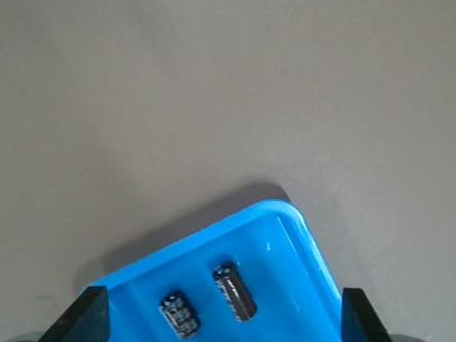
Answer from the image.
Query: Robot, how far are your fingertips from the capacitor @ column 235, row 290?
[a] 13.9 cm
[b] 54.7 cm
[c] 27.6 cm
Result: c
Query: Robot, how far are your fingertips from the tray @ column 314, row 253?
[a] 27.5 cm
[b] 17.8 cm
Result: a
